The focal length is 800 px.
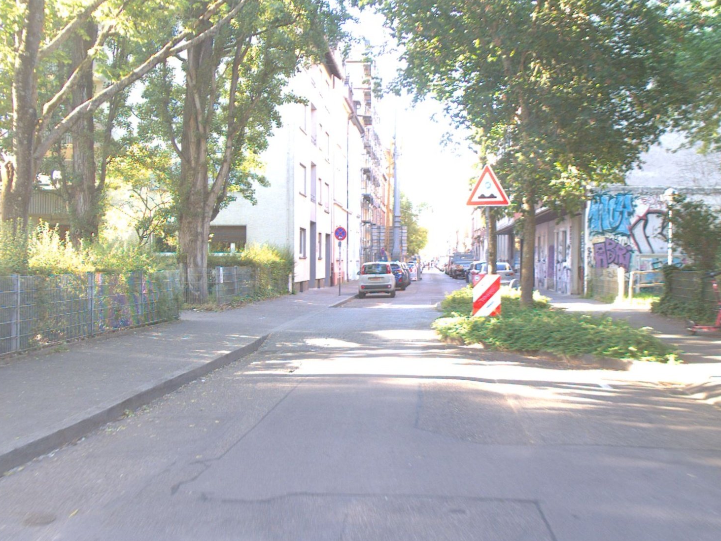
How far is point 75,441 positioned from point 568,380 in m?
6.40

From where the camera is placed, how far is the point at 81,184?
24202 mm

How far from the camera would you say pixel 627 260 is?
31.1m

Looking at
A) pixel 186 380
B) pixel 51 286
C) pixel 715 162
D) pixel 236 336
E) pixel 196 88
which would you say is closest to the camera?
pixel 186 380

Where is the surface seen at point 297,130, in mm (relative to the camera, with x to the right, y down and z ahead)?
(-2701, -5744, 34334)

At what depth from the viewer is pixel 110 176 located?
93.7ft

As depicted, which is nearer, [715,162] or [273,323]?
[273,323]

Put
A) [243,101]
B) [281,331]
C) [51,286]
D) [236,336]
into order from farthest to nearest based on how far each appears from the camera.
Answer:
[243,101]
[281,331]
[236,336]
[51,286]

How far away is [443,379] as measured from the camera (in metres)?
10.6

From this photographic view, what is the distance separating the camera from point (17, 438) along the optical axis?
6.87 m

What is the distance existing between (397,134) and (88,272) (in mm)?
54825

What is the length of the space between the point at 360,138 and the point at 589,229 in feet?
112

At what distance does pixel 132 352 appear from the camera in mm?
12784

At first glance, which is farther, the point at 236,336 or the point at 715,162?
the point at 715,162

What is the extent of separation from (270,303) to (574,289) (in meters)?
14.5

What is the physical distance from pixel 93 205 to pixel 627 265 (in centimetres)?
1983

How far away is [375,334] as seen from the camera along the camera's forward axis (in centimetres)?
1642

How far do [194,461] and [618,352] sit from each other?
7.76 m

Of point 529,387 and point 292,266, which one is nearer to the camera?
point 529,387

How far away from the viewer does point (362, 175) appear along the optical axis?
67002 mm

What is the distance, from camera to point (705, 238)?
18.3 metres

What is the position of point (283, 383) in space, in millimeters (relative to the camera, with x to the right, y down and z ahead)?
(-1034, 1437, 10651)

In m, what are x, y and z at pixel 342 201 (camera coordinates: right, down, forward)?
(-1.17, -4.38, 53.55)
